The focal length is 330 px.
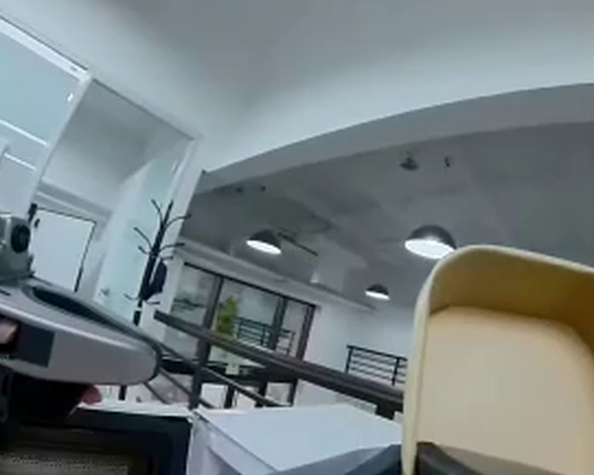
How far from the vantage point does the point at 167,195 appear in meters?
2.62

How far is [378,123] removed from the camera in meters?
1.57

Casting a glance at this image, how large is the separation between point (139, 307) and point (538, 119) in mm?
2563

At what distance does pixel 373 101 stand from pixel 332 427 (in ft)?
5.27

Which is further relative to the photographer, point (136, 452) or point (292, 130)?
point (292, 130)

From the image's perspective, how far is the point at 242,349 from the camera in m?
1.66

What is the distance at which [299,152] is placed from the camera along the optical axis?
6.914 ft

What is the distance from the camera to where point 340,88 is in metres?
1.96

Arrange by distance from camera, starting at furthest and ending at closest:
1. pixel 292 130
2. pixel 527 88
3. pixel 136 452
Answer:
pixel 292 130 → pixel 527 88 → pixel 136 452

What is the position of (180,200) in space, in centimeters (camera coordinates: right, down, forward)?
(-88.4, -28.8, 266.0)

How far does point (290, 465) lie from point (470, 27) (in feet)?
6.23

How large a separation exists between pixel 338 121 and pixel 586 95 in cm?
120.5

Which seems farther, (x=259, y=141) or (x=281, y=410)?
(x=259, y=141)

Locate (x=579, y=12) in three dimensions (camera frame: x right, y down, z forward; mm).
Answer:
(1083, -1054, 968)

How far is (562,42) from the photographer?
971 millimetres

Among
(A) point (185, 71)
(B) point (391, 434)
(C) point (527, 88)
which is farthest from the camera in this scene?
(A) point (185, 71)

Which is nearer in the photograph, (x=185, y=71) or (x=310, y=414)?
(x=310, y=414)

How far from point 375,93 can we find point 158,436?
1.74 metres

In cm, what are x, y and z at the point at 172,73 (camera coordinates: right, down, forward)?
(-105.4, -131.5, 272.5)

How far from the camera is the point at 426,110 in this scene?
1.35 metres

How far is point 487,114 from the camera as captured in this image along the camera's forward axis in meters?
1.21

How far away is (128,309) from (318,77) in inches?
80.29

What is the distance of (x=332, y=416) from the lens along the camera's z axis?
42.7 cm
